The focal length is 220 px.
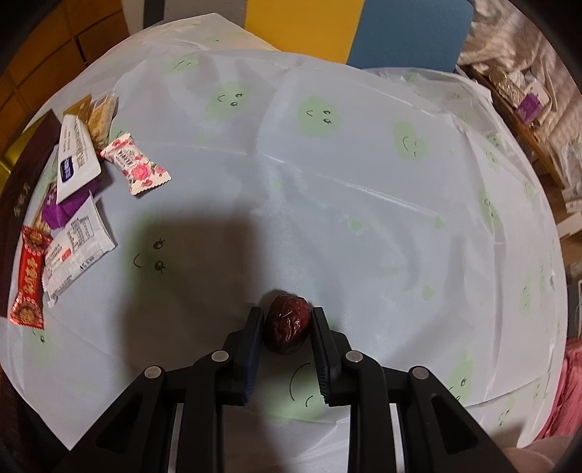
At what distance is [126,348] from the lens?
107 millimetres

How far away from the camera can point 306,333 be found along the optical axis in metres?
0.112

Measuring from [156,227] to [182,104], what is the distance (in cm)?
14.1

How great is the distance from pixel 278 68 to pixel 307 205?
0.201m

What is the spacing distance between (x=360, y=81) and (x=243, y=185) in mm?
225

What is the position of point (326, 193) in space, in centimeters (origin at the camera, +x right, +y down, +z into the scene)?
(2.9, -4.3, 15.5)

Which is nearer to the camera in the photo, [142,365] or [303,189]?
[142,365]

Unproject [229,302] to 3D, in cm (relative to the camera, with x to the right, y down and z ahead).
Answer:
(-3.3, 2.8, 12.5)

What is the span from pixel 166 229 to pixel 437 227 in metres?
0.209

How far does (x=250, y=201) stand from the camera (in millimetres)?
146

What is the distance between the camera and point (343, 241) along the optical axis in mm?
144

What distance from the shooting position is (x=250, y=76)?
19.2 cm

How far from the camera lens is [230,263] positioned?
0.434ft

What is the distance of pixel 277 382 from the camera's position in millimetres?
113

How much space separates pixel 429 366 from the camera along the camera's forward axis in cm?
12.0

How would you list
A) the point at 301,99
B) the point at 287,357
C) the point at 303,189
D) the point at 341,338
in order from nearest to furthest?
the point at 341,338, the point at 287,357, the point at 303,189, the point at 301,99

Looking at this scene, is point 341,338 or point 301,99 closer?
point 341,338
